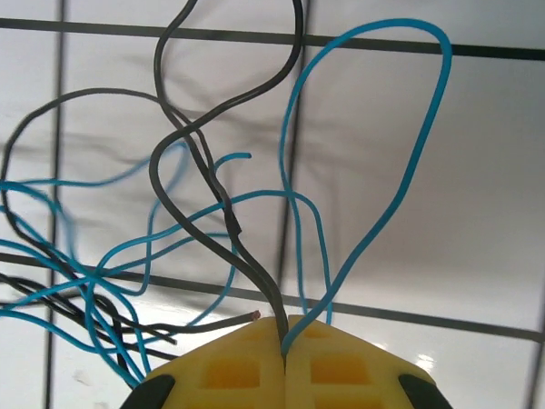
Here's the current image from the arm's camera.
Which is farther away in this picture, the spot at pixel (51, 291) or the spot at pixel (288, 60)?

the spot at pixel (51, 291)

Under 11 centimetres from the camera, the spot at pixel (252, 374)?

yes

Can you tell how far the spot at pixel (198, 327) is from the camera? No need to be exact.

Somewhere near 15 centimetres.

